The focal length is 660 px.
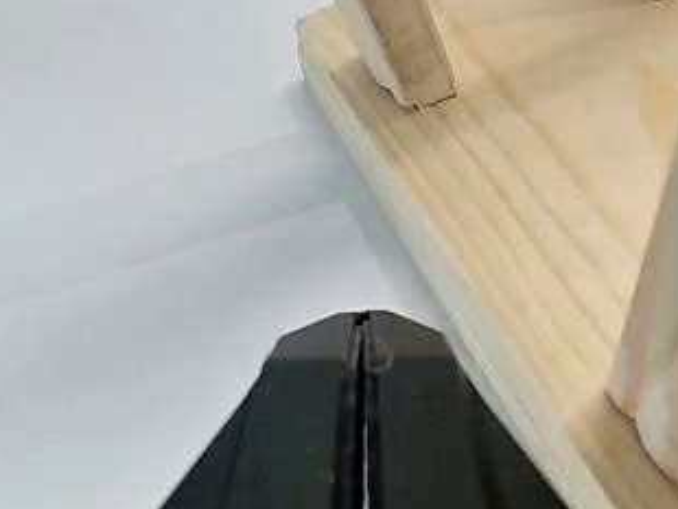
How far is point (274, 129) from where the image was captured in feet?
0.819

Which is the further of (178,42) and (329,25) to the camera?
(178,42)

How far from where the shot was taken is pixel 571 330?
0.140m

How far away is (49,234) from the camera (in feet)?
0.783

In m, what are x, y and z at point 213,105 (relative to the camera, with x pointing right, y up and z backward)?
(-0.049, 0.058, -0.264)

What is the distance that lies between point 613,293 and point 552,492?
0.091 m

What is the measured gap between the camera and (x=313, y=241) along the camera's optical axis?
214 mm

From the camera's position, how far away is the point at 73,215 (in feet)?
0.796

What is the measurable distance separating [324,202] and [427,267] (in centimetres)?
5.3

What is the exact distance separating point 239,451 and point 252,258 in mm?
149

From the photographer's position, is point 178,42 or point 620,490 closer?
point 620,490

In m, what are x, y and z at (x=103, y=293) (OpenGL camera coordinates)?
(-0.077, -0.013, -0.217)

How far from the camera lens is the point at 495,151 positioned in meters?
0.183

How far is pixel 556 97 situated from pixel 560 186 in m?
0.037

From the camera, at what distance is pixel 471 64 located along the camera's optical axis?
0.677 feet

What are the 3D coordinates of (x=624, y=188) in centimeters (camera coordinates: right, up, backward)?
(7.0, 1.6, -16.1)

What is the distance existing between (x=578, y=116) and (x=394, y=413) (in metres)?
0.140

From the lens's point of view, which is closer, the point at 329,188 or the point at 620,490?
the point at 620,490

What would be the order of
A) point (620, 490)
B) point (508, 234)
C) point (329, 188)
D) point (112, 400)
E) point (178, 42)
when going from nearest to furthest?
point (620, 490)
point (508, 234)
point (112, 400)
point (329, 188)
point (178, 42)

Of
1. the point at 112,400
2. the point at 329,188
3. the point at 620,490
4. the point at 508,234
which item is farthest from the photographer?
the point at 329,188

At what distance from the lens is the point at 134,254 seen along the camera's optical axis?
0.738 feet

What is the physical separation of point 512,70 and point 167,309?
5.09 inches

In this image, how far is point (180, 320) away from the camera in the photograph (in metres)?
0.205
